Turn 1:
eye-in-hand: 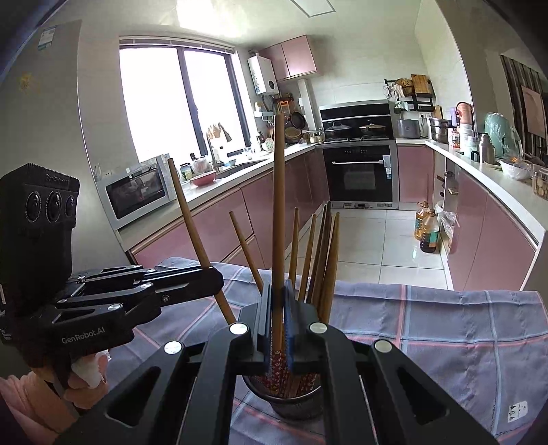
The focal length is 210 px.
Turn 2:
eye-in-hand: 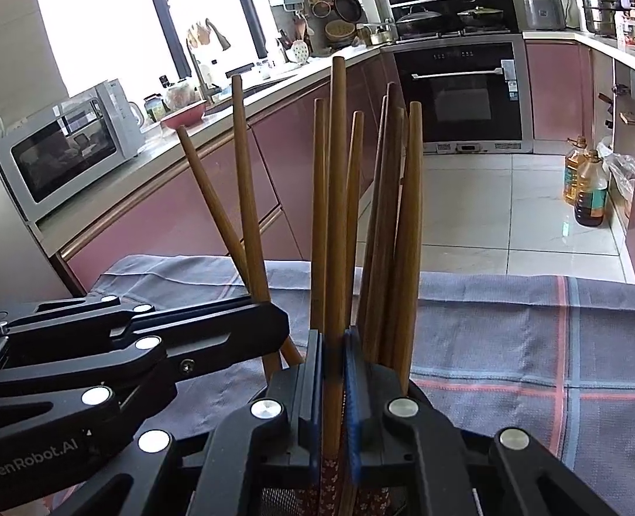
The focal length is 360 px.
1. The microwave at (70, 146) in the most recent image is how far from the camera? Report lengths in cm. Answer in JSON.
{"result_cm": 75.4}
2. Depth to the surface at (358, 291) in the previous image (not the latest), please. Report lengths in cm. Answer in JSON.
{"result_cm": 31.9}
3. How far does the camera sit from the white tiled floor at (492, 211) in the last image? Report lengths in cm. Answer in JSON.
{"result_cm": 162.5}
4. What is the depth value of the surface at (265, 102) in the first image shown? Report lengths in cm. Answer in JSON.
{"result_cm": 222.9}
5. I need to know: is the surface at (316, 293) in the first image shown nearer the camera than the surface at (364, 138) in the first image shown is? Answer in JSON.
{"result": true}
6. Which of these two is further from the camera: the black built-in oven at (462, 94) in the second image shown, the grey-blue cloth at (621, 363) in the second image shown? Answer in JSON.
{"result": "black built-in oven"}
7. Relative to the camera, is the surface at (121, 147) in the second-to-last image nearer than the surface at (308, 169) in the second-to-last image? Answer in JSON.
{"result": true}
